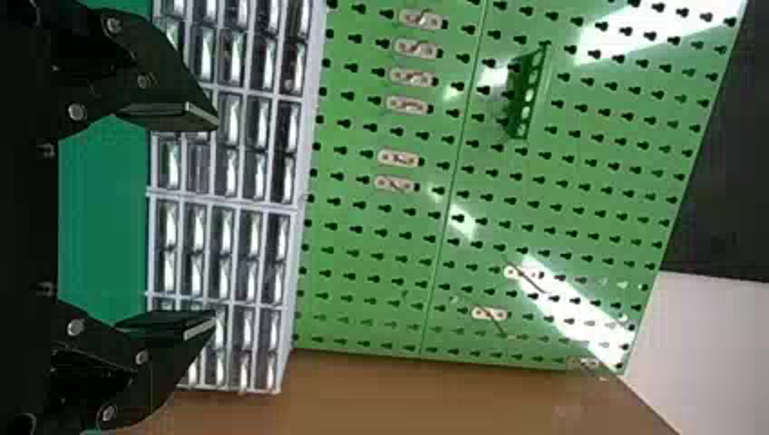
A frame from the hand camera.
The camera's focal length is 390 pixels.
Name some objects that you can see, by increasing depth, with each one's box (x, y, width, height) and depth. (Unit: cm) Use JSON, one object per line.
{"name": "green metal tool holder", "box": [296, 0, 449, 372], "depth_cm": 78.8}
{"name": "green pegboard", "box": [296, 2, 186, 353], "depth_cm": 79.9}

